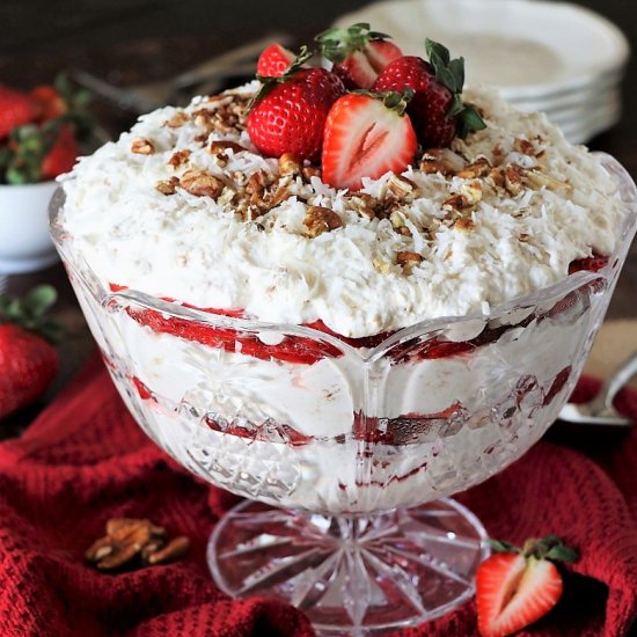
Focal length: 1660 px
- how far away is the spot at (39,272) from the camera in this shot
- Approximately 33.5 inches.
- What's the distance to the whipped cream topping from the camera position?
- Approximately 21.4 inches.
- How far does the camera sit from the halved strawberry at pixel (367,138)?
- Approximately 22.8 inches.
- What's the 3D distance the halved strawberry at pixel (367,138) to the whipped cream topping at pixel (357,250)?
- Approximately 2.1 inches.
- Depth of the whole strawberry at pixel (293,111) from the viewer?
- Approximately 23.2 inches.
